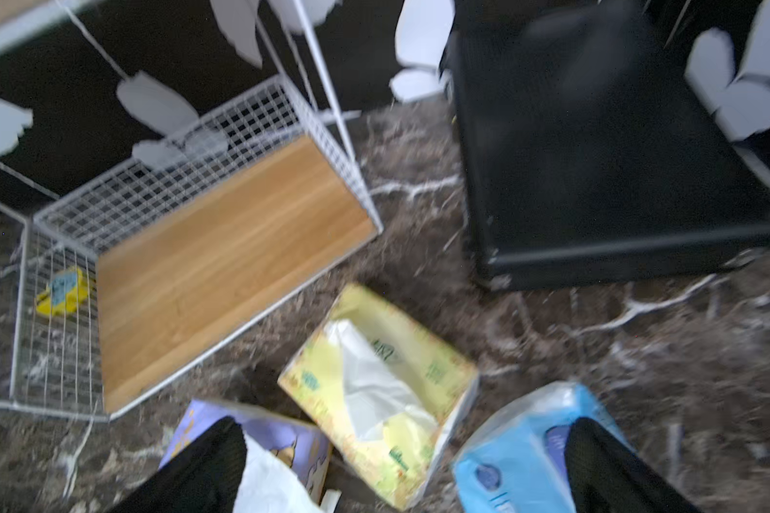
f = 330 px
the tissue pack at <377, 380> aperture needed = 12 cm.
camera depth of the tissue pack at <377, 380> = 22 cm.
